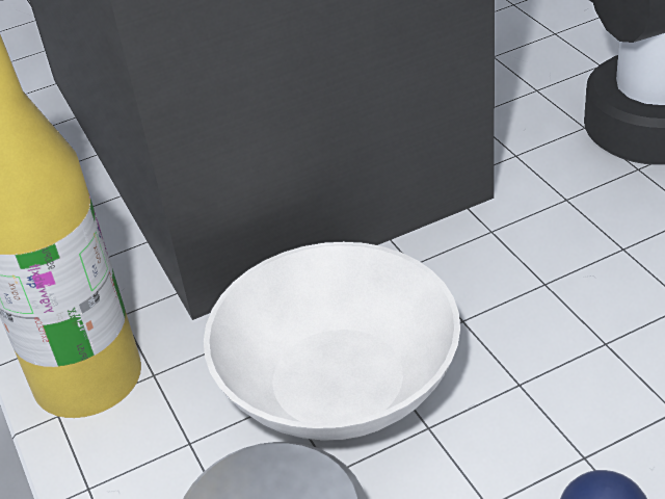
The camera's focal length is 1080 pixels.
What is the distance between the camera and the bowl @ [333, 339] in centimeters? 58.4
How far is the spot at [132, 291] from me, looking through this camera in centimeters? 63.4
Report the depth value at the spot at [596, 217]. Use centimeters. 64.4
